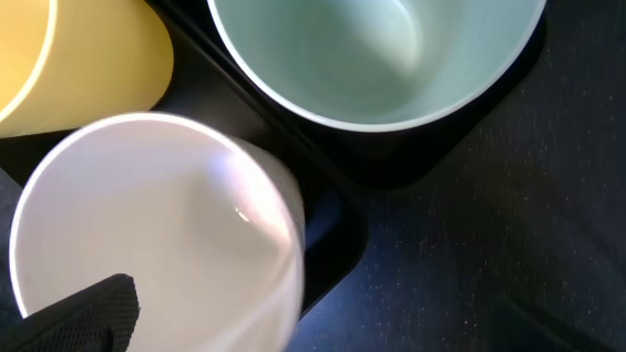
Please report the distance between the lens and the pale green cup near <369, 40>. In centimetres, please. ~15.1 cm
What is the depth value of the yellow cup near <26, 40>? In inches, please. ~5.4 in
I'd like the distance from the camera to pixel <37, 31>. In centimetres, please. ~13.9 cm
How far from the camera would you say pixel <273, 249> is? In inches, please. ~6.2 in
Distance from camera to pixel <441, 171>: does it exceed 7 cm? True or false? true
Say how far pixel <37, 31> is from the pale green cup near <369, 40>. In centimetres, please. ~13.1 cm
